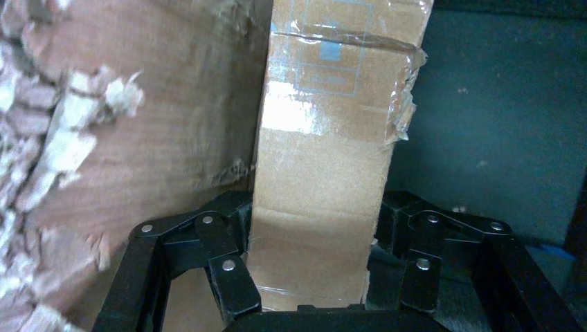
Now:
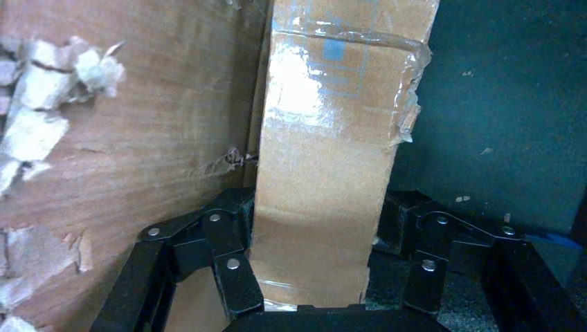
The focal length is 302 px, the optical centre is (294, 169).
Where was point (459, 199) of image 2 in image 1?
[455, 209]
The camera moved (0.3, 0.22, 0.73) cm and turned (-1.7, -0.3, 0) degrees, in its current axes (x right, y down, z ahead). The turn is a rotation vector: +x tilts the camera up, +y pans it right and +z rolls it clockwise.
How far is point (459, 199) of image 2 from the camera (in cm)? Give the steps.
In image 1: (455, 209)
Lens distortion: small
Without the rotation = (455, 209) rotated by (1.7, 0.3, 0) degrees = (456, 200)
Disparity in x = 456 - 459 = -3 px, too small to triangulate
Depth ≈ 21.3 cm
